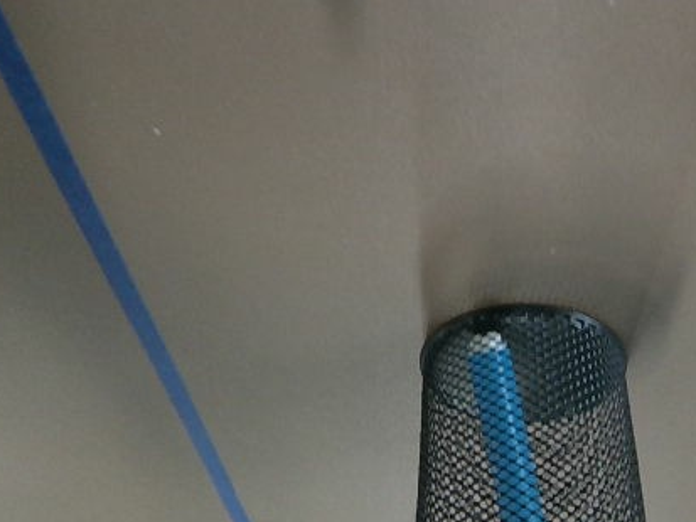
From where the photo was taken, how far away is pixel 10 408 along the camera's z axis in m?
0.397

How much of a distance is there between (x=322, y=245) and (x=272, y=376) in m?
0.095

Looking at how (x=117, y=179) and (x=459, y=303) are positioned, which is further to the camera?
(x=459, y=303)

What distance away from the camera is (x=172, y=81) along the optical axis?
0.225 meters

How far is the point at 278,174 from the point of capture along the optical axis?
0.249 m

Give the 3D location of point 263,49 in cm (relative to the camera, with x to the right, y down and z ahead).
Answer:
(-2.3, -5.8, 21.3)

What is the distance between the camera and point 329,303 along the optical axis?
30.2 centimetres

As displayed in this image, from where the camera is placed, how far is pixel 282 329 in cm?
31.8

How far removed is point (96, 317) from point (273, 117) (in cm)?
14.0

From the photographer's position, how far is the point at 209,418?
1.259 feet

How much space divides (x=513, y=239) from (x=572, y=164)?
3.9 cm

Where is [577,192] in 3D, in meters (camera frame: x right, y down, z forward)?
(0.072, -0.021, 0.240)

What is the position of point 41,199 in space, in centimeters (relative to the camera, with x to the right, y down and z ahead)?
(-10.4, -2.1, 27.3)

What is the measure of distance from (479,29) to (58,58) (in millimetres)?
119

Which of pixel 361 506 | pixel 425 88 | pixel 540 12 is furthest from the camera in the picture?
pixel 361 506

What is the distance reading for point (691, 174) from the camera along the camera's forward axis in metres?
0.228

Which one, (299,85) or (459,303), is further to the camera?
(459,303)

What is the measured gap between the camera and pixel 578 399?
269mm

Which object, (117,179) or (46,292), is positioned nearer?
(117,179)

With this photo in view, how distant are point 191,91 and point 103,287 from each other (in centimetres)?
11.1

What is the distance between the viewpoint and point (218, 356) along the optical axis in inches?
13.38

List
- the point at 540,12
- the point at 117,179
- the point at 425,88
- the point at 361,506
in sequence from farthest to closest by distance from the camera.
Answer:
the point at 361,506
the point at 117,179
the point at 425,88
the point at 540,12

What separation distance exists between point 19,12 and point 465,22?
0.120m
